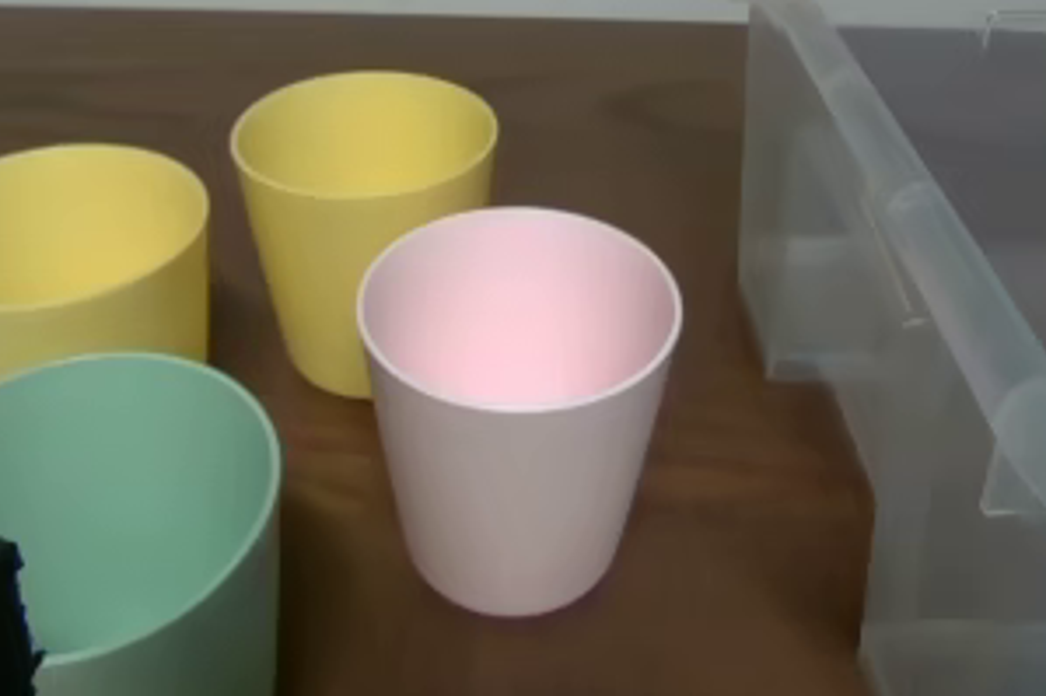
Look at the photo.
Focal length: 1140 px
(1) Hey, how wide's the pink cup at [519, 295]? A rough figure will do.
Solution: 65 millimeters
(2) Measure longest side of the pink cup at [519, 295]. A rough figure will do.
Solution: 98 millimeters
(3) Please report the distance between the lens and the mint cup at [106, 463]. A rough figure will do.
Solution: 253 millimeters
